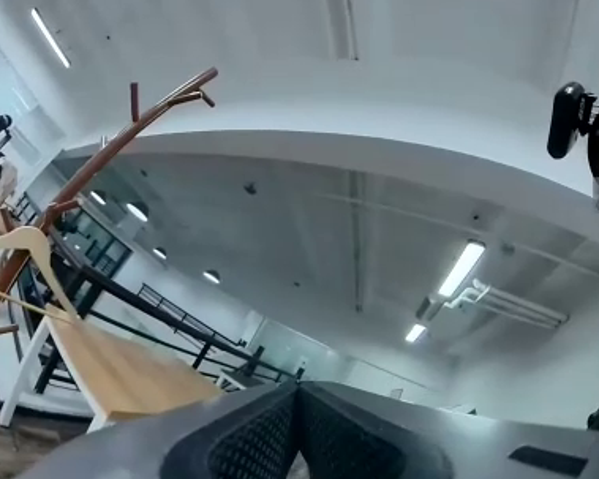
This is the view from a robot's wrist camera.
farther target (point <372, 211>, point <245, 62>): point <372, 211>
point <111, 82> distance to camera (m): 3.14
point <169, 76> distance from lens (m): 2.76
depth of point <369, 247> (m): 3.76
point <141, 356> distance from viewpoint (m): 1.14
